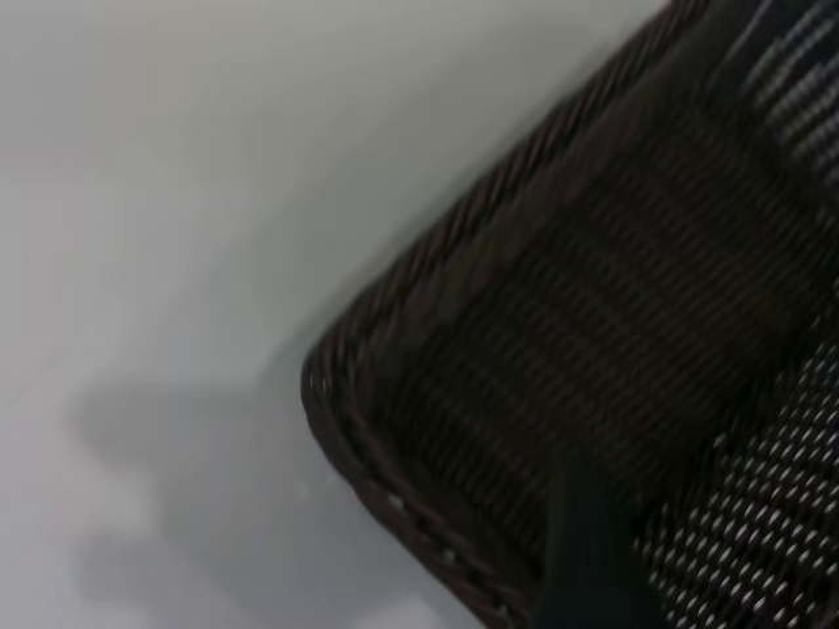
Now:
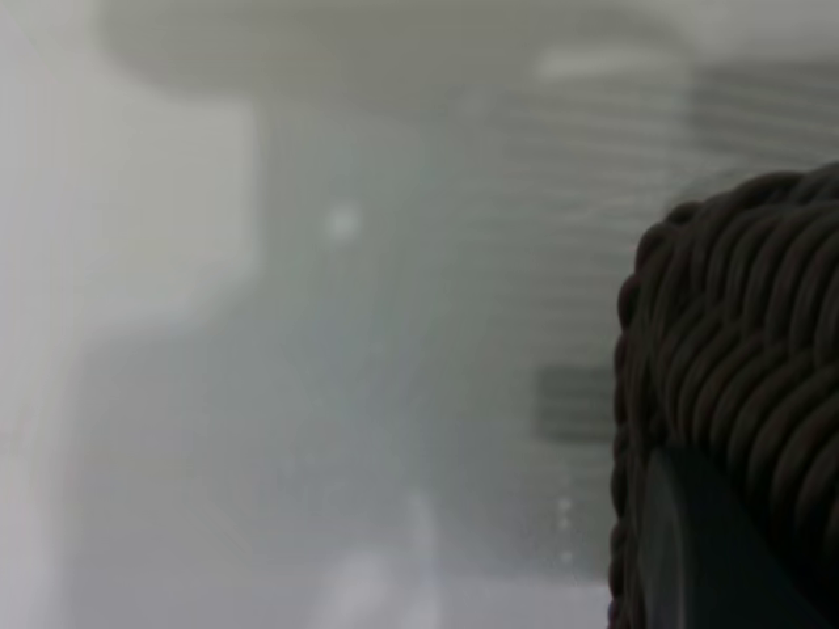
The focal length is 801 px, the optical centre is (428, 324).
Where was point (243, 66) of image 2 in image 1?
[227, 308]
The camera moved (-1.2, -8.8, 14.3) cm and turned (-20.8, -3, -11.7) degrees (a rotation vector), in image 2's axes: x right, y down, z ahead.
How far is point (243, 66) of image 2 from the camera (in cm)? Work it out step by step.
In image 1: (227, 308)
Lens distortion: small
Corrected for the turn = (227, 308) rotated by (20.8, 3, 11.7) degrees = (295, -36)
Disparity in y = -36 - 66 = -102 px
Pixels from centre = -36 - 324 = -360 px
Depth = (focal length · move down - pixels from centre · move ahead) / disparity = (801 · (-8.8) - (-360) · 14.3) / (-102) = (-7048.8 - (-5148)) / (-102) = -1900.8 / (-102) = 18.6 cm
